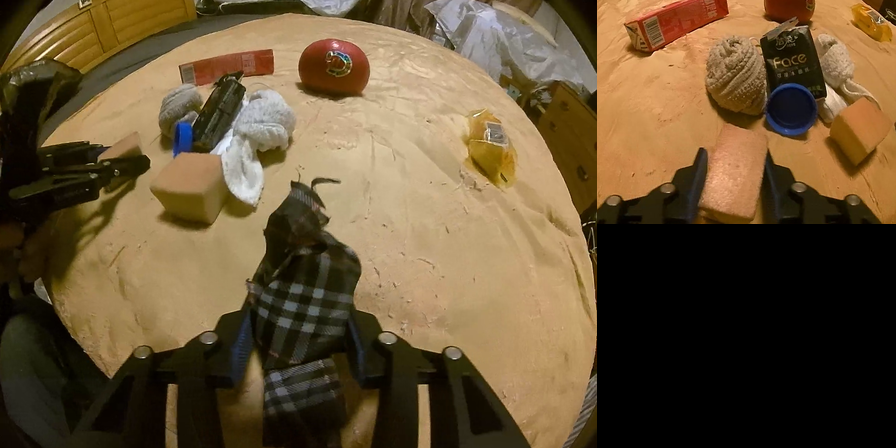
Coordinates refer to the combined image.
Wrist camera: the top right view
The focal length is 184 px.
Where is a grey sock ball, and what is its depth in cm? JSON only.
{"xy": [736, 79], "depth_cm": 12.0}
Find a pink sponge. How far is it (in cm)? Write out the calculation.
Pixel: (736, 169)
Edge pixels: (707, 170), (761, 181)
Size in the image = sqrt((761 - 707)^2 + (181 - 170)^2) = 55 px
Real size ≈ 2.9 cm
Depth = focal length * real size / size in the image = 184 * 2.9 / 55 = 9.7 cm
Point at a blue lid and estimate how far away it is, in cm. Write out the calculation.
Pixel: (790, 109)
Edge pixels: (780, 134), (802, 86)
Size in the image = sqrt((802 - 780)^2 + (134 - 86)^2) = 53 px
Real size ≈ 3.9 cm
Depth = focal length * real size / size in the image = 184 * 3.9 / 53 = 13.5 cm
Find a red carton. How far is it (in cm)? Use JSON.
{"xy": [678, 19], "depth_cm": 17.9}
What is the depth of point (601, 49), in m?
0.186
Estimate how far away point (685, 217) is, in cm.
6.3
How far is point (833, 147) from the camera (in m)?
0.126
